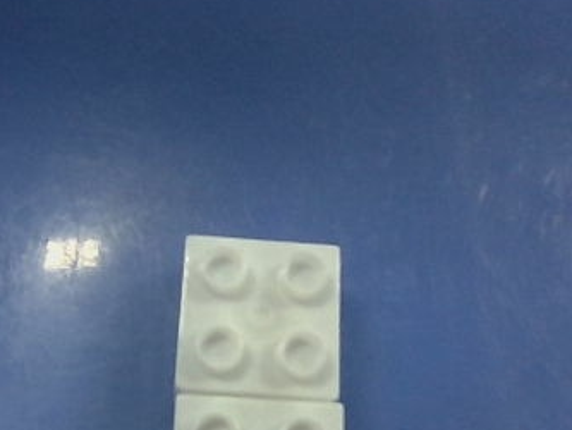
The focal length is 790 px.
Judge whether point (464, 307) lies more than 0.4 m away from the camera.
no
Estimate the distance between the camera and point (234, 196). A rough figure will do. Tell me briefly.
Roughly 0.19 m.
Estimate depth: point (284, 418). A rough figure will do. Tell me briefly.
Looks like 0.15 m.
From point (284, 418), how far is point (234, 196)? A rough figure will do. Tell me briefly.
0.06 m
